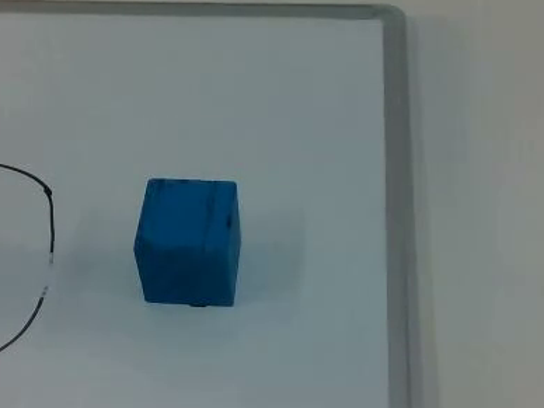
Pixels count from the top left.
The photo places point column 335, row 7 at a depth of 65.0 cm.
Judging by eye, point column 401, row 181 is 52.9 cm from the camera.
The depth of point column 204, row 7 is 65.7 cm.
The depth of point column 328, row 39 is 62.6 cm.
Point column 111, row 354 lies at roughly 44.6 cm from the camera.
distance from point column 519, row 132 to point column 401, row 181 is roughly 9.3 cm
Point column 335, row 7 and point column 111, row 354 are 33.1 cm apart.
